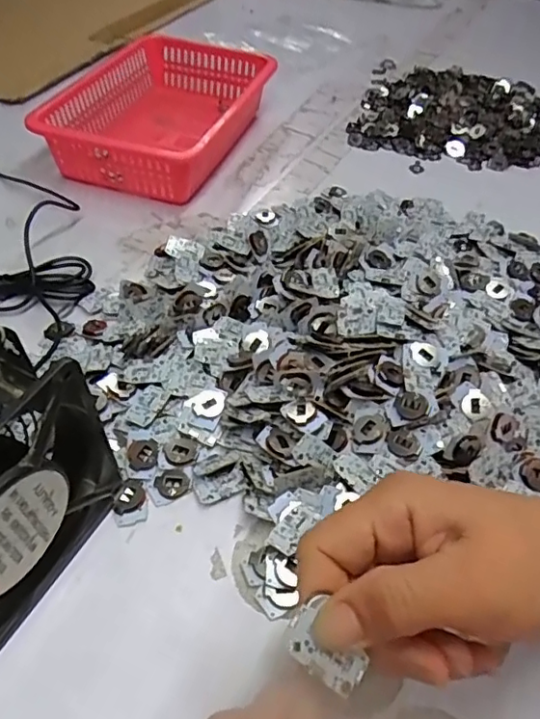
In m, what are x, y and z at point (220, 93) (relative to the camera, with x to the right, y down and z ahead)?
(-0.060, -0.321, 0.668)

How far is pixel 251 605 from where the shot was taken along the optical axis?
28.4cm

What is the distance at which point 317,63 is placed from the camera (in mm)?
792

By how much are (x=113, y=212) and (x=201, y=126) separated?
0.615ft

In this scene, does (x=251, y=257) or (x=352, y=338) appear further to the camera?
(x=251, y=257)

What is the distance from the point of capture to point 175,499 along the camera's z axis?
0.32m

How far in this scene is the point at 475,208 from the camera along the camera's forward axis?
53.4cm

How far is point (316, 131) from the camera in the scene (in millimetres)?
641

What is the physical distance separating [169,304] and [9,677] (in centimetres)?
23.4

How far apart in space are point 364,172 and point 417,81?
0.19m

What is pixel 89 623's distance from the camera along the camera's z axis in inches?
10.85

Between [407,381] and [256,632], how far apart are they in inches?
6.70

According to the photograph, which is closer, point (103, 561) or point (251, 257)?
point (103, 561)

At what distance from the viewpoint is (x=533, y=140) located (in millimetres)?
630

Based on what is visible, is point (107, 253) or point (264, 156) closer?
point (107, 253)

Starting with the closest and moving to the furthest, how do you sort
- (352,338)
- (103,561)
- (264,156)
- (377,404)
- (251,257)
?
(103,561) → (377,404) → (352,338) → (251,257) → (264,156)

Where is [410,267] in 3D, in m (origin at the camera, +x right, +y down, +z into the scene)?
(0.107, -0.070, 0.420)

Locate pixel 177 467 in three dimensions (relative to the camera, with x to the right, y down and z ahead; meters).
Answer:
(-0.055, 0.065, 0.330)

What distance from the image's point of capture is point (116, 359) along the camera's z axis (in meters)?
0.38

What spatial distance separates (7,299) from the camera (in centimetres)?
42.0

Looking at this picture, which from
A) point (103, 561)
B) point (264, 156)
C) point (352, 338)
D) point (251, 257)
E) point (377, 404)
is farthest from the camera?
point (264, 156)

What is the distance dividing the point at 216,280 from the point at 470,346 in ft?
0.64

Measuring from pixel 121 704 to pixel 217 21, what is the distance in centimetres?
91.3
